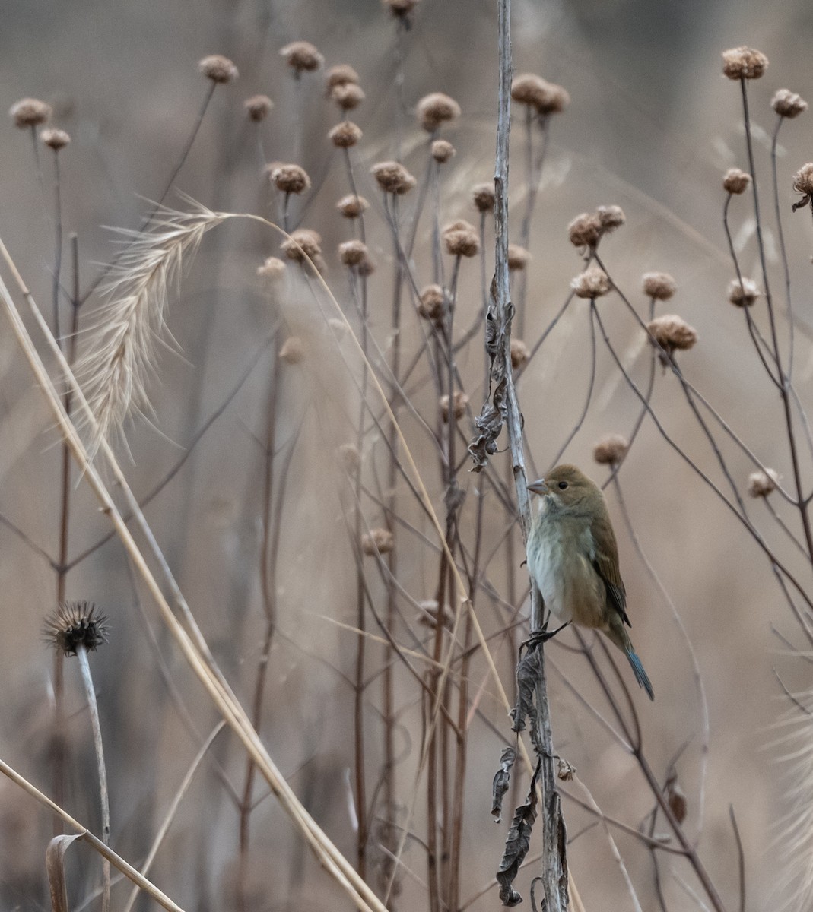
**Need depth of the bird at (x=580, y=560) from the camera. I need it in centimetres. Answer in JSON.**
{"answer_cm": 69.2}

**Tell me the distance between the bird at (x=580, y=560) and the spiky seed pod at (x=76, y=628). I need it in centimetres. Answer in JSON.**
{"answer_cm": 25.7}

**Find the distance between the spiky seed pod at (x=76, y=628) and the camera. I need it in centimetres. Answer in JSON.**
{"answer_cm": 59.4}

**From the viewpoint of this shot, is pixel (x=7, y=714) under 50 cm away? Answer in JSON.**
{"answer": false}

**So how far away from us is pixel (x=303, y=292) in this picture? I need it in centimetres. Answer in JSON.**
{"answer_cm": 75.4}

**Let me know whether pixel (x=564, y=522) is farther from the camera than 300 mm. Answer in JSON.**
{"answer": true}

